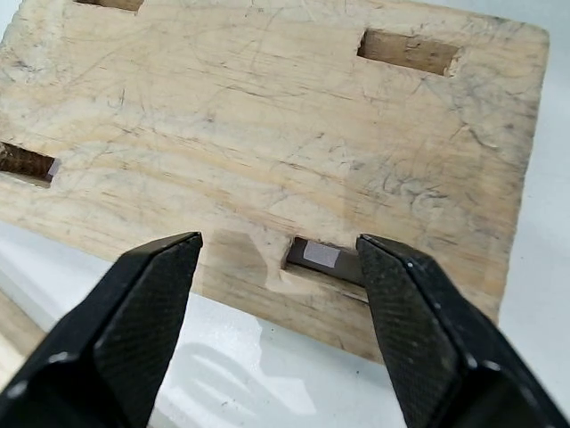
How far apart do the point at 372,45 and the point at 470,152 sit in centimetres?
6.3

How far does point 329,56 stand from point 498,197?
87 mm

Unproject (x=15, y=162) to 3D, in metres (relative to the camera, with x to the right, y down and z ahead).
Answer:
(-0.132, -0.032, 0.130)

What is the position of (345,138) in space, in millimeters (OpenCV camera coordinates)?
(24, -36, 109)

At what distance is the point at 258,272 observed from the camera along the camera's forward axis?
0.105 m

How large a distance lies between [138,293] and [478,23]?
0.519 ft

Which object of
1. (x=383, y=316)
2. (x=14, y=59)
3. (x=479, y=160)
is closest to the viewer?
(x=383, y=316)

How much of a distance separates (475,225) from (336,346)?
67 millimetres

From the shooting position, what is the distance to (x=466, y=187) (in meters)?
0.100

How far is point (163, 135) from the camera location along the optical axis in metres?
0.118

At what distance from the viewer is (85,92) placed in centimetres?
12.6

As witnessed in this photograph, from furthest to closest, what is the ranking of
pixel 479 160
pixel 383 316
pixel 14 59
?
1. pixel 14 59
2. pixel 479 160
3. pixel 383 316

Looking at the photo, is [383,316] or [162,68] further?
[162,68]

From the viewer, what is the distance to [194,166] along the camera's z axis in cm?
11.5

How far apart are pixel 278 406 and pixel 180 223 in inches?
3.65

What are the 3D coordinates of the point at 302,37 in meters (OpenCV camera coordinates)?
(0.007, -0.084, 0.119)

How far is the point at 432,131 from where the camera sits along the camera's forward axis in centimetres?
10.6

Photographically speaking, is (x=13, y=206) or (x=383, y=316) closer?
(x=383, y=316)

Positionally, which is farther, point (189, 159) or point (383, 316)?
point (189, 159)

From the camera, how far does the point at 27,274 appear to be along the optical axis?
147 mm

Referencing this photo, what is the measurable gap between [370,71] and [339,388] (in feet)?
0.453

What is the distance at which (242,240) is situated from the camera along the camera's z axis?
0.108 metres

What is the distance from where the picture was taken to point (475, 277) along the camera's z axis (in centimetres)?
9.3
